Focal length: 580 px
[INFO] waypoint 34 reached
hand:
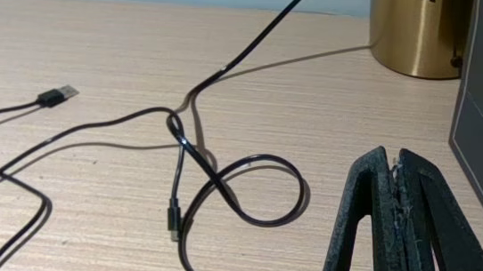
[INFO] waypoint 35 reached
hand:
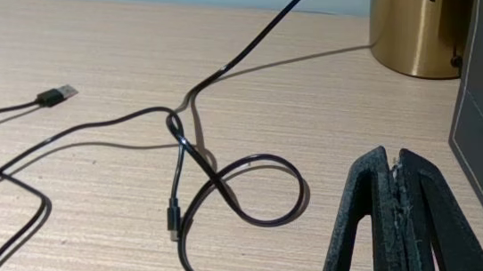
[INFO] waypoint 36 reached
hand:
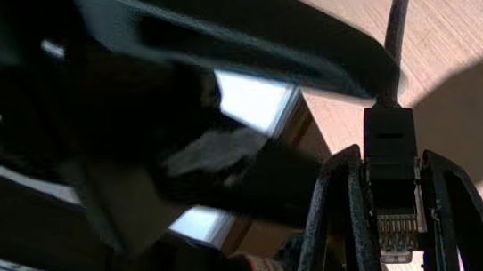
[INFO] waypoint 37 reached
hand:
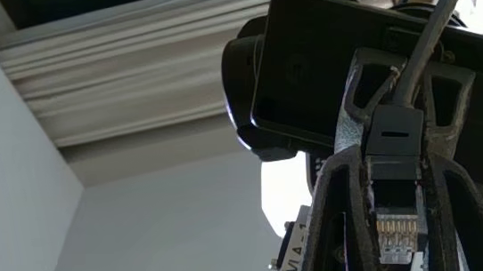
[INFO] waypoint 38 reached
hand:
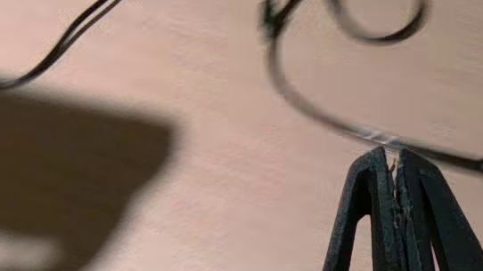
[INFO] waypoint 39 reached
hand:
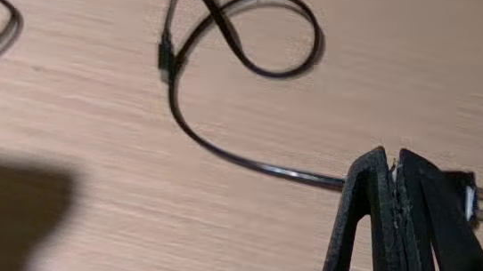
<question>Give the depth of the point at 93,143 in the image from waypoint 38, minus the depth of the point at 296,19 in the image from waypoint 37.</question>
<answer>4.7 inches</answer>
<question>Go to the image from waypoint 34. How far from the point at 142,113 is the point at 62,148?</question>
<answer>~2.7 inches</answer>
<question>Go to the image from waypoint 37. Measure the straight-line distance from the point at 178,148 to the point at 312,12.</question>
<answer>~113.8 inches</answer>
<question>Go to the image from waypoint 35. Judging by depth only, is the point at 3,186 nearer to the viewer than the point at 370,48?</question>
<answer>Yep</answer>
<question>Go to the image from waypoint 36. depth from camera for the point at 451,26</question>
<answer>~19.9 inches</answer>
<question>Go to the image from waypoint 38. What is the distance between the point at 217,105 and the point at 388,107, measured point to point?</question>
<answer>~3.7 inches</answer>
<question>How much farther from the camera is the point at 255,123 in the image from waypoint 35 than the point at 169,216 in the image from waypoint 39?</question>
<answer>7.6 inches</answer>
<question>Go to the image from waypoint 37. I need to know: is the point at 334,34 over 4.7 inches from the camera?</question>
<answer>Yep</answer>
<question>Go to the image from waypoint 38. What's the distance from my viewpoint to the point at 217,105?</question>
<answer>~13.0 inches</answer>
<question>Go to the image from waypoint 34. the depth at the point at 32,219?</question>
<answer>~17.0 inches</answer>
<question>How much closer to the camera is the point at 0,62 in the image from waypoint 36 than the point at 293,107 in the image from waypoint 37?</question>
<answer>2.1 inches</answer>
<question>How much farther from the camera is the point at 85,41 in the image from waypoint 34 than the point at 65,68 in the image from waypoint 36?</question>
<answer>18.0 inches</answer>
